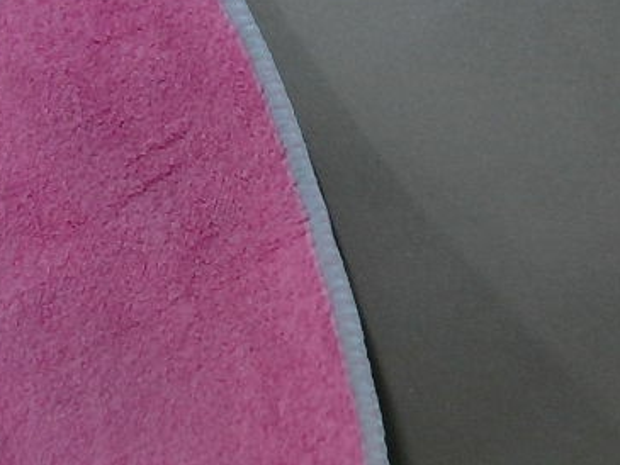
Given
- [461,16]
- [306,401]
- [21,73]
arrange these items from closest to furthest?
[306,401], [461,16], [21,73]

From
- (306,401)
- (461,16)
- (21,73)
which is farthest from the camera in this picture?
(21,73)

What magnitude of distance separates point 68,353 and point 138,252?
0.117ft

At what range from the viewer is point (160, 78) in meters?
0.224

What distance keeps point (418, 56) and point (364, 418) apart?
10.2cm

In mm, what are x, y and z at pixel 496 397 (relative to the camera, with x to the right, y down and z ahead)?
(49, 44, 204)

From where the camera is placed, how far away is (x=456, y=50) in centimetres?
22.0

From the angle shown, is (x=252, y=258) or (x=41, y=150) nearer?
(x=252, y=258)

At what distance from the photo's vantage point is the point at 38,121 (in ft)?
0.771

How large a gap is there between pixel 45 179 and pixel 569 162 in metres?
0.148

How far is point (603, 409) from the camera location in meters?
0.196

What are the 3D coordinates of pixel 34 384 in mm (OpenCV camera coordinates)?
(-79, 44, 225)

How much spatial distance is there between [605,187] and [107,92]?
0.459ft

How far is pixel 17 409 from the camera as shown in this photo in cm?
22.6

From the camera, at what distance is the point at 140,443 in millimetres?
213

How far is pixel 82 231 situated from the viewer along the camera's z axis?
226 millimetres

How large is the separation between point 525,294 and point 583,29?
0.072 m

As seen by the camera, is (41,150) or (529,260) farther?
(41,150)

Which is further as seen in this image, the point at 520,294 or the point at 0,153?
the point at 0,153

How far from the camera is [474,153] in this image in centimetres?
21.4

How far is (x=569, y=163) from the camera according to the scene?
20.6cm

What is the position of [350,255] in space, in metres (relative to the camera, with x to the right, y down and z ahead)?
(0.012, 0.007, 0.221)

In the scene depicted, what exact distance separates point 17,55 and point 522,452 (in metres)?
0.187
